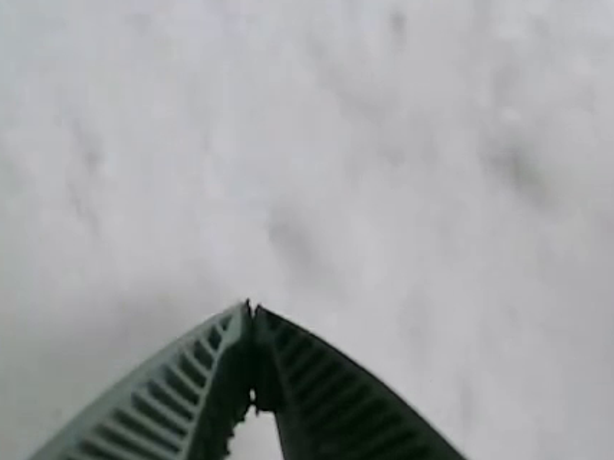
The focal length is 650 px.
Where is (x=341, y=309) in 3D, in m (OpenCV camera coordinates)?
(0.007, 0.017, 0.139)

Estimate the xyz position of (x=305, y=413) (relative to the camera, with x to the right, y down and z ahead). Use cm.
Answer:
(0.0, 2.8, 10.2)

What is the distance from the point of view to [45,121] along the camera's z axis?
0.485ft

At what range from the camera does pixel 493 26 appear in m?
0.146

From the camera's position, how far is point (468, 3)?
14.7 centimetres

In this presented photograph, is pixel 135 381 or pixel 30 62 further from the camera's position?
pixel 30 62

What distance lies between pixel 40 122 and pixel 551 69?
11.5 cm

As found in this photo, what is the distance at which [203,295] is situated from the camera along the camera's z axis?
14.0 cm

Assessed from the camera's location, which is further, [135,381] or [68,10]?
[68,10]

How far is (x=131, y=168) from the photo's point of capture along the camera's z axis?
0.145 metres

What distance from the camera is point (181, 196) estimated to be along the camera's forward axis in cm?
14.4

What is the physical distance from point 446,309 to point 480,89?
49mm

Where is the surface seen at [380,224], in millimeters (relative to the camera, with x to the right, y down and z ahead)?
(16, -1, 141)

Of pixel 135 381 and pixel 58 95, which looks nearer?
pixel 135 381

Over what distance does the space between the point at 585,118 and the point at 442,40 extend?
0.035m

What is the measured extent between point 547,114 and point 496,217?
0.084 feet

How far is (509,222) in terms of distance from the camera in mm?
140

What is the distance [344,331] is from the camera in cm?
13.8

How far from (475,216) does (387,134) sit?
0.026 meters

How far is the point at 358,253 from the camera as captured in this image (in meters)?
0.140

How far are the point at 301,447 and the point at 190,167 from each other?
7.0 cm
